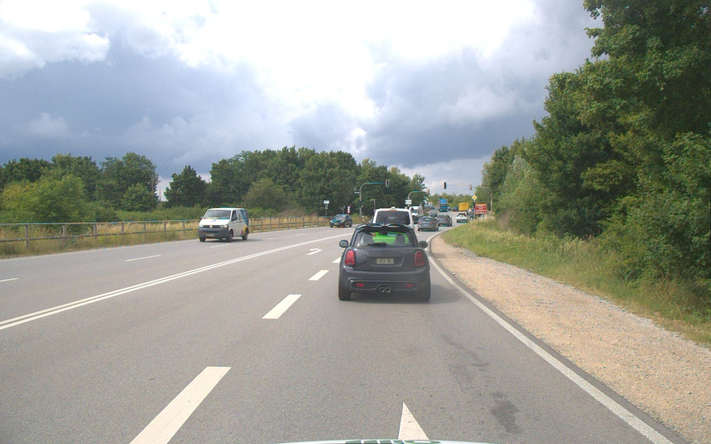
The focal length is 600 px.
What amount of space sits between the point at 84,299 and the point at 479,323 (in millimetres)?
7248

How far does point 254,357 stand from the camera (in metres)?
6.58

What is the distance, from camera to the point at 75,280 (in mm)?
14687

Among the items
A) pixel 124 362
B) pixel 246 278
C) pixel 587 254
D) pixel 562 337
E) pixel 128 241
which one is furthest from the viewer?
pixel 128 241

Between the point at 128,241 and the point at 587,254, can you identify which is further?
the point at 128,241

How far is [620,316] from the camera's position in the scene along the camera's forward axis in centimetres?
1105

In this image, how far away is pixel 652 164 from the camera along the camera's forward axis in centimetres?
1307

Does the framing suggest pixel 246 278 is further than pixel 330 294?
Yes

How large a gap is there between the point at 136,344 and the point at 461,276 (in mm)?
11434

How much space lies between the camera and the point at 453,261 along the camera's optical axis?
78.1 ft

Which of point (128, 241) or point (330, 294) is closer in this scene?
point (330, 294)

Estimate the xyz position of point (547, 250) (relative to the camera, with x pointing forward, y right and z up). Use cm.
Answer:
(2489, 774, -127)

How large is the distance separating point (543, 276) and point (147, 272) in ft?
39.7

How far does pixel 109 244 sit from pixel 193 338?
81.1 ft

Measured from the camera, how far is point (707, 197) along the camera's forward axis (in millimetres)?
10074

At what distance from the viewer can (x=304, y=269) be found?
18.0 meters

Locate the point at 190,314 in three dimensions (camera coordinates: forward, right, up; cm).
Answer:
(939, -268, -144)

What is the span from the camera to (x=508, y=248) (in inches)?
1148

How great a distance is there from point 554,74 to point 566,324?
5852 millimetres

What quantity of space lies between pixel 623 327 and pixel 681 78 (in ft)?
17.3

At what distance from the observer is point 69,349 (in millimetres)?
6884

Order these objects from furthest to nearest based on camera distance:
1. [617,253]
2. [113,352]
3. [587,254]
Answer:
[587,254]
[617,253]
[113,352]

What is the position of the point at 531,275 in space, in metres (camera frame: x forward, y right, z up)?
(18.66, 5.33, -1.71)
